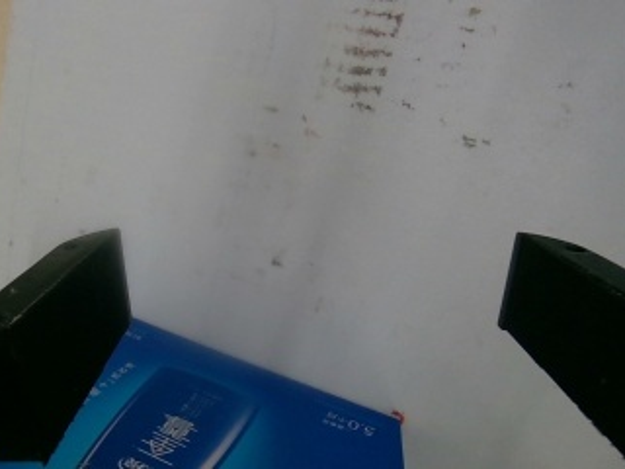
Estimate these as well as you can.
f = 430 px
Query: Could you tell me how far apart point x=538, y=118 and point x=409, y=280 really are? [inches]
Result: 4.8 inches
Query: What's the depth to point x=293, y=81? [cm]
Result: 27.6 centimeters
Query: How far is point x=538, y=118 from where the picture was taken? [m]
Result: 0.261 meters
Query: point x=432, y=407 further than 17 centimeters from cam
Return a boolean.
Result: true
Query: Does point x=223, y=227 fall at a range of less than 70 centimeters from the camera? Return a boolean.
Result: true
